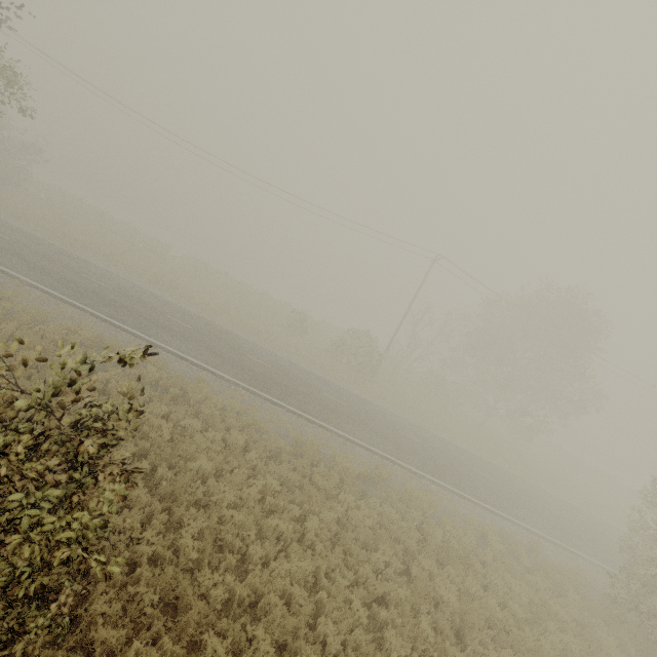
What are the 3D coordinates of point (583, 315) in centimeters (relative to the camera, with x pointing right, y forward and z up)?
(1906, 2455, 96)

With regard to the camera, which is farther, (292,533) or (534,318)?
(534,318)

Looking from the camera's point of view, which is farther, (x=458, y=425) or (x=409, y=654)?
(x=458, y=425)

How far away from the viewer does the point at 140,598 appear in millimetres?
5531

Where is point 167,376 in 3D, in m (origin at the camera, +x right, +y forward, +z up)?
(-6.20, 12.69, -1.84)

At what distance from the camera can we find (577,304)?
24266 mm

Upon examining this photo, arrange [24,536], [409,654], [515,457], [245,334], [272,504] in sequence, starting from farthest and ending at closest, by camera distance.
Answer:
[515,457] > [245,334] > [272,504] > [409,654] > [24,536]

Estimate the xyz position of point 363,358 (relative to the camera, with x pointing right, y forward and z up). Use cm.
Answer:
(284, 2633, -243)

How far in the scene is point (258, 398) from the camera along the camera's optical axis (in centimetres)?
1512

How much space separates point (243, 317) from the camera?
89.6 feet

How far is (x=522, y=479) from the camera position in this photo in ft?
74.0

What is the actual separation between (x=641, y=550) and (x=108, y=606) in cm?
1910

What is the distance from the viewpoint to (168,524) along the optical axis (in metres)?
7.57

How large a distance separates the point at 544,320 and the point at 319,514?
80.3 ft

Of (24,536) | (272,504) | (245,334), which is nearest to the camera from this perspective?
(24,536)

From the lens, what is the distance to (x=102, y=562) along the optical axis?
2961 mm

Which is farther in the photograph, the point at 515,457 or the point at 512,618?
the point at 515,457

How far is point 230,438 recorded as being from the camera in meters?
11.3

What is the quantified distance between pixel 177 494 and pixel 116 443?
5.07 meters

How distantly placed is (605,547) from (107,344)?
2707 cm

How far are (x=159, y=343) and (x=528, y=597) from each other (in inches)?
665

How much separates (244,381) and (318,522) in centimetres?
802
